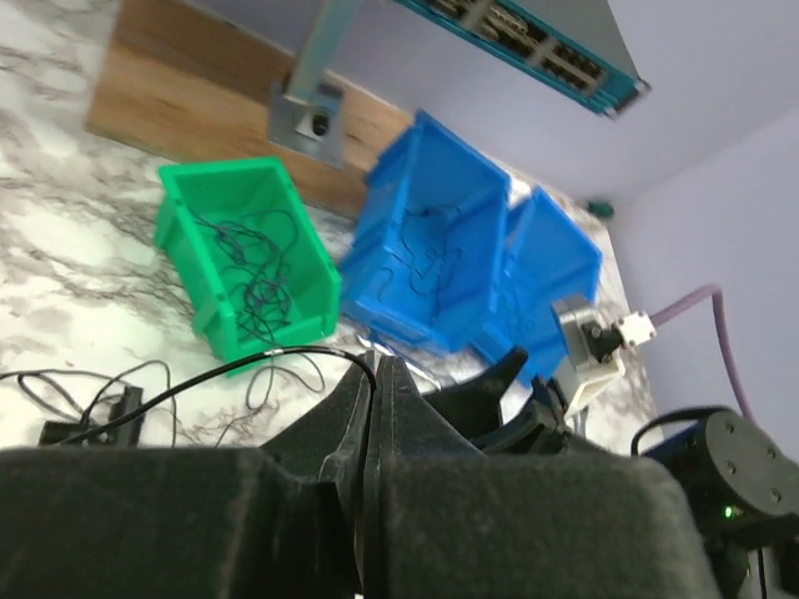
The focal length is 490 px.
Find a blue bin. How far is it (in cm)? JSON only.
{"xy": [422, 262], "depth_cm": 64.0}
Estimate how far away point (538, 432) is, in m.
0.265
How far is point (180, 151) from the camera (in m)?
0.497
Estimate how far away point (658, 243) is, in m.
0.971
